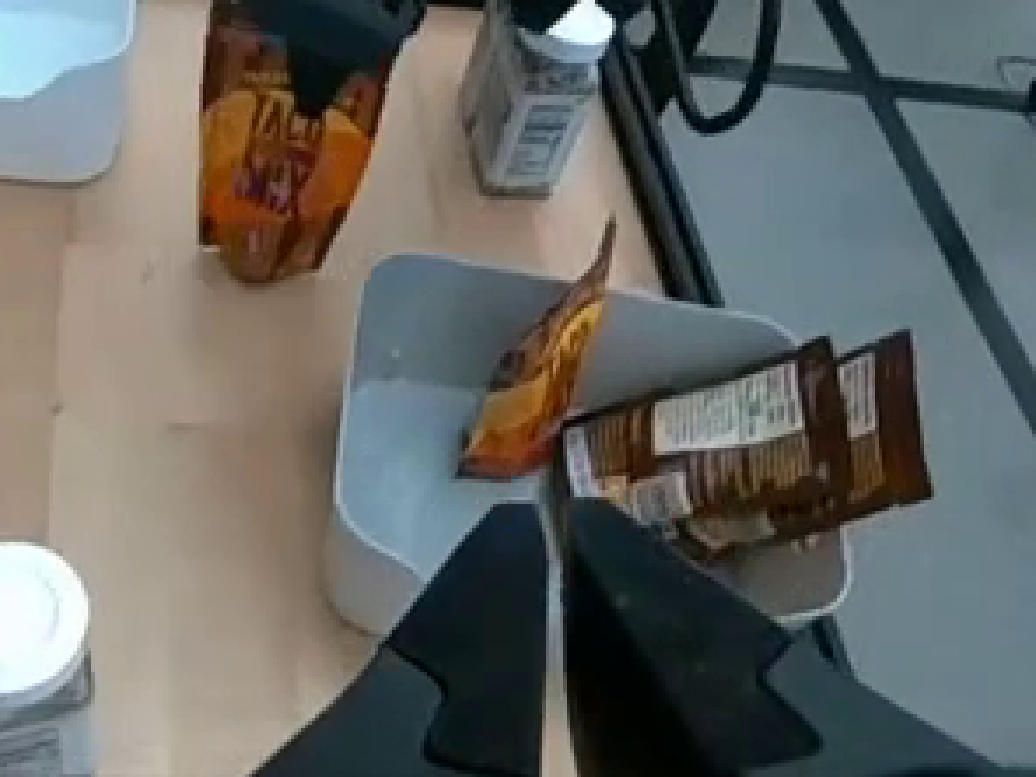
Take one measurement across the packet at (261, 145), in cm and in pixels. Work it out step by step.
True size: about 7.3 cm
Endpoints: (200, 133), (365, 166)
Apparent size = sqrt((365 - 200)^2 + (166 - 133)^2) = 168 px
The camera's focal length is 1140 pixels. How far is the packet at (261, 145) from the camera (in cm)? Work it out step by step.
Distance from the camera = focal length * true size / apparent size = 1140 * 7.3 / 168 = 49.5 cm
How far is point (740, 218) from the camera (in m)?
1.91
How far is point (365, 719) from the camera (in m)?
0.07
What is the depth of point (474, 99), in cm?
61.8
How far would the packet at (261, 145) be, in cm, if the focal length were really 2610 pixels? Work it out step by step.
Distance from the camera = focal length * true size / apparent size = 2610 * 7.3 / 168 = 113.4 cm
